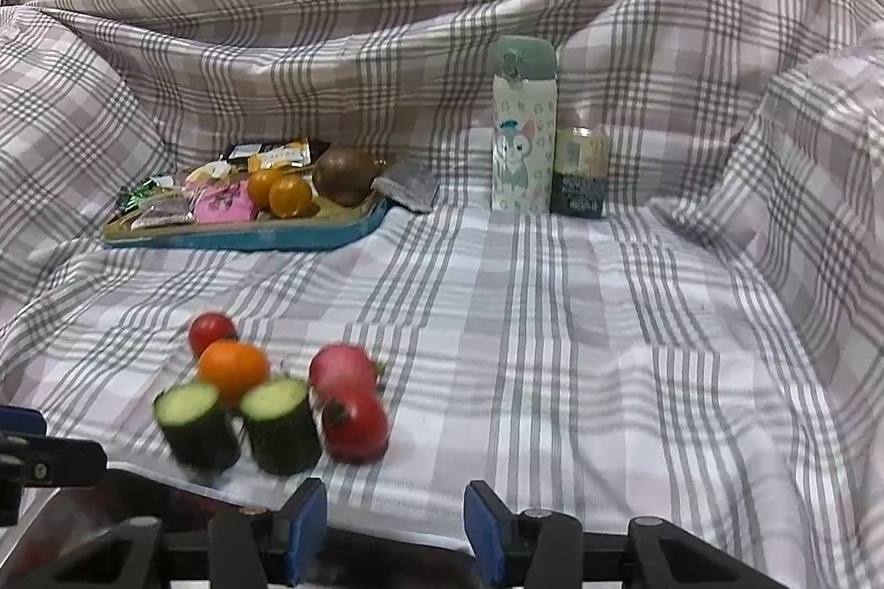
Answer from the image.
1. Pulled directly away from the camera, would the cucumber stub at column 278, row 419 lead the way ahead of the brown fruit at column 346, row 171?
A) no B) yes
A
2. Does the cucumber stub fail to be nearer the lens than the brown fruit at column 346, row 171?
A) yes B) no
B
